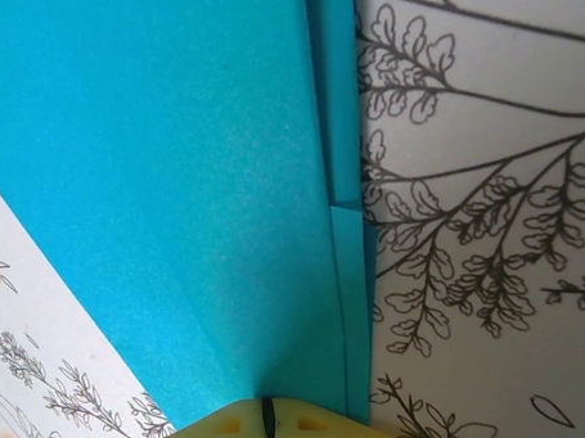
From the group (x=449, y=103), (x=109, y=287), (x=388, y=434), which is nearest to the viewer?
(x=449, y=103)

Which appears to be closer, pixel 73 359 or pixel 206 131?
pixel 206 131

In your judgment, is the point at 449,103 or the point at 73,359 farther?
the point at 73,359

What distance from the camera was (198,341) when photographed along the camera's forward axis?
93mm

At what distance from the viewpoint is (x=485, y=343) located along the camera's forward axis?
2.64 inches

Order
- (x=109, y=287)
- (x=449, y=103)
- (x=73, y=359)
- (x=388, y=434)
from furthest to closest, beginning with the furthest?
(x=73, y=359) → (x=109, y=287) → (x=388, y=434) → (x=449, y=103)

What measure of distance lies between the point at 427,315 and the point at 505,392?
1.4 centimetres

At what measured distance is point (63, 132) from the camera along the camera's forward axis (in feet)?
0.304

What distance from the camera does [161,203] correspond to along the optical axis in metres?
0.085

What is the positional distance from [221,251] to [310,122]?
1.07 inches

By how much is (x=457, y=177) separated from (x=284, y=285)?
0.099 ft

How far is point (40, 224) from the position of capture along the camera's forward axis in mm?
109

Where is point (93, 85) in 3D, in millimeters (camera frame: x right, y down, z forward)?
(-34, -23, 84)

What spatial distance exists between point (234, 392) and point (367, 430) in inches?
1.11

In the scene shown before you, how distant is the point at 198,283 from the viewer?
3.42 inches

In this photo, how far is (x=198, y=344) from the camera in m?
0.094

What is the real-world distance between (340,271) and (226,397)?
40 mm

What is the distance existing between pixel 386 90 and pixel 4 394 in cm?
15.8

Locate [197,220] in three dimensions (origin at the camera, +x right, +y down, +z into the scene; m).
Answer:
(-0.016, 0.000, 0.081)

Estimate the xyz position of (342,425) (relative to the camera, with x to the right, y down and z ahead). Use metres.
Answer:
(0.008, 0.032, 0.078)

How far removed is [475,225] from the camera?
0.205 ft

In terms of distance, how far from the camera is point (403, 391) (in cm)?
7.6

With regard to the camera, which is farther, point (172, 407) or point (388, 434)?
point (172, 407)
